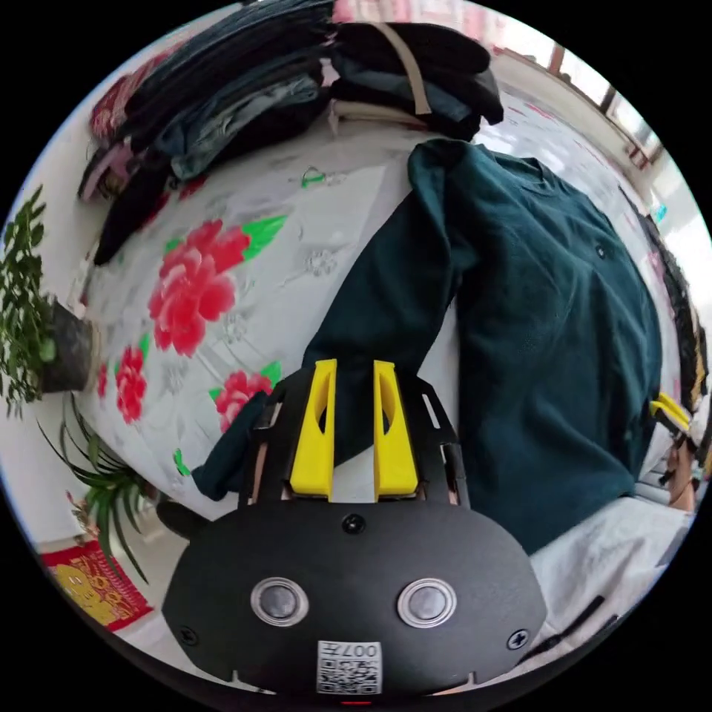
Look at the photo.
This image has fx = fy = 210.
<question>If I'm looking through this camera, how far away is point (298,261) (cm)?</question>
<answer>25.9 cm</answer>
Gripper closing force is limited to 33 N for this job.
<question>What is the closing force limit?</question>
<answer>33 N</answer>
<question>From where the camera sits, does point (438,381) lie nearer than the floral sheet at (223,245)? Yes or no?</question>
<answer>yes</answer>
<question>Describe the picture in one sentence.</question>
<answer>A fisheye view shows a gripper over a dark long-sleeved top laid on a flower-patterned surface, with stacks of folded clothes behind and plants to the left.</answer>
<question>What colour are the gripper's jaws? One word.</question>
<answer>Yellow</answer>
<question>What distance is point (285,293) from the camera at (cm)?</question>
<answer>25.6 cm</answer>
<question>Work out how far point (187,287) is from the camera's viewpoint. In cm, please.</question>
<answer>27.3 cm</answer>
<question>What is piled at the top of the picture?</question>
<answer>Stacks of folded clothes</answer>
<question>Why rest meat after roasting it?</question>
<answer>Resting helps the meat keep more of its juices when it is cut.</answer>
